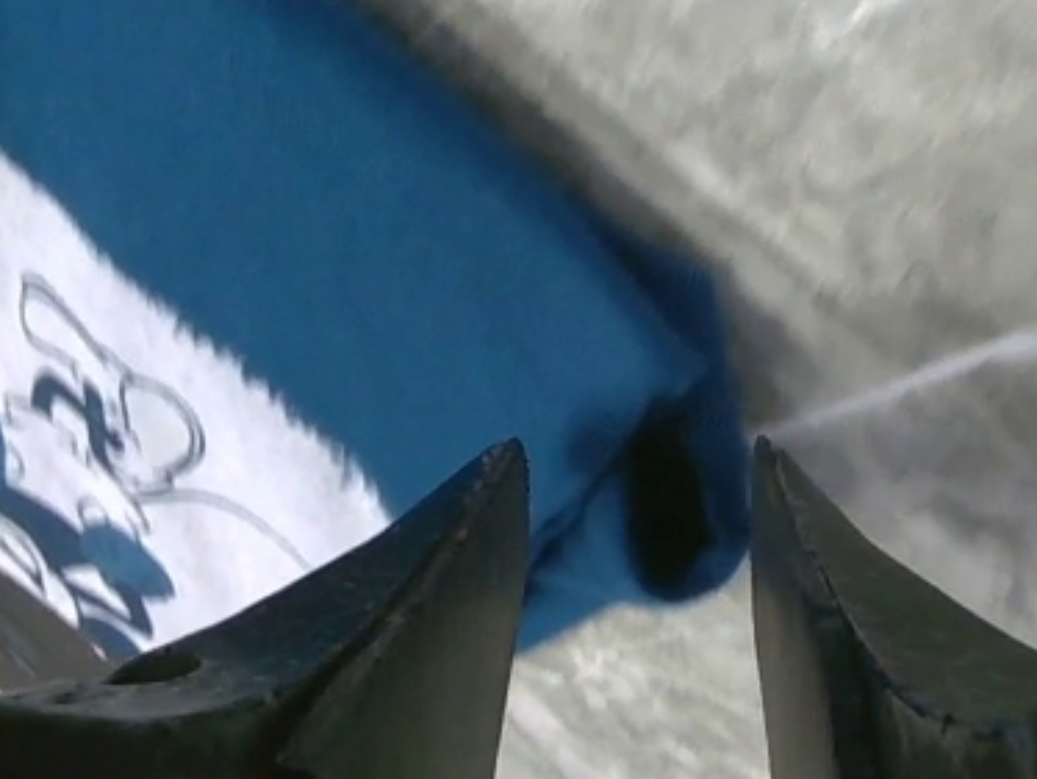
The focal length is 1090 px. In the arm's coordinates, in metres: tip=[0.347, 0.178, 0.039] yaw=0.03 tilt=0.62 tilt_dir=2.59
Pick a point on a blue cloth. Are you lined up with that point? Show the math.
Blue cloth: at (298, 273)
Spot straight below the gripper: (682, 422)
Offset right in the picture ≈ -0.066 m
Offset up in the picture ≈ 0.012 m
Picture right, in the arm's axes = (cos(yaw), sin(yaw)) = (cos(0.03), sin(0.03)) = (1.000, 0.030)
Picture up, in the arm's axes = (-sin(yaw), cos(yaw)) = (-0.030, 1.000)
Move = offset right × picture right + offset up × picture up = -0.066 × (1.000, 0.030) + 0.012 × (-0.030, 1.000) = (-0.066, 0.010) m
Target = tip + move = (0.347, 0.178) + (-0.066, 0.010) = (0.281, 0.188) m
Length of the move = √((-0.066)² + 0.010²) = 0.067 m
Lined up (within 0.02 m)? 0.067 ≥ 0.02, so no
